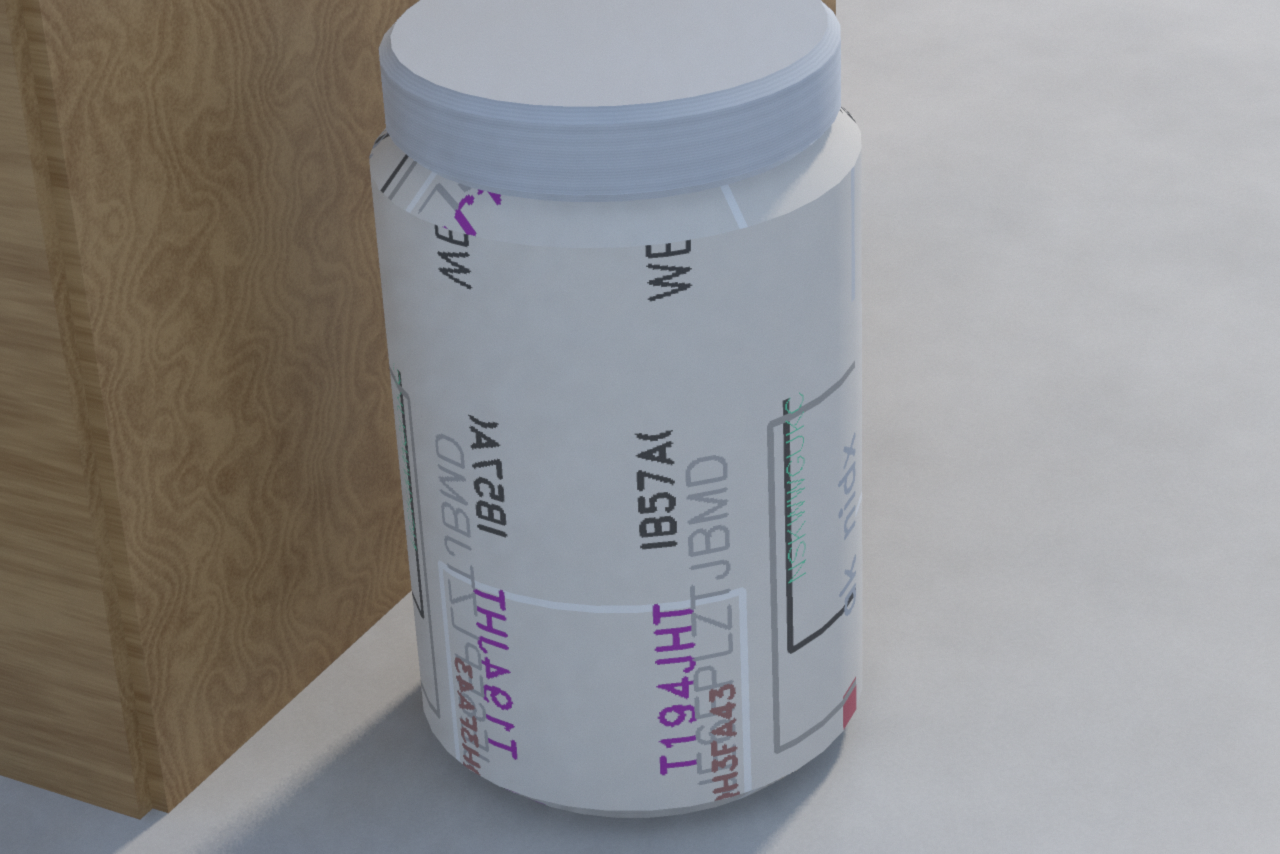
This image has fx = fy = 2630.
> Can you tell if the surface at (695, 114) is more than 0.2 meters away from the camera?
Yes
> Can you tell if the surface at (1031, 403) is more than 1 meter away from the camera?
No
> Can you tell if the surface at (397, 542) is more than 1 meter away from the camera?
No
